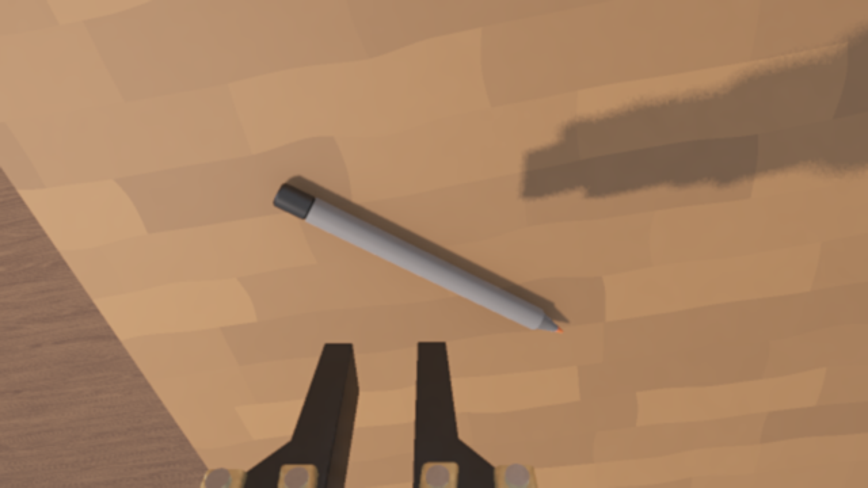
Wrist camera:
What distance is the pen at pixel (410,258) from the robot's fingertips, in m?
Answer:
About 0.08 meters.
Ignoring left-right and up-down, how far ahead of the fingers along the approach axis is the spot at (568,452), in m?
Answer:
About 0.08 meters.
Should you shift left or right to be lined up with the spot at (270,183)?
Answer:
Left.
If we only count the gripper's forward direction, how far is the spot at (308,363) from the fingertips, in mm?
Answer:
About 83 millimeters.
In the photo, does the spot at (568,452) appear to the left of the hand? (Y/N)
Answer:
N.
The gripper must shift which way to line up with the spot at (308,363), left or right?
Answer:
Left.
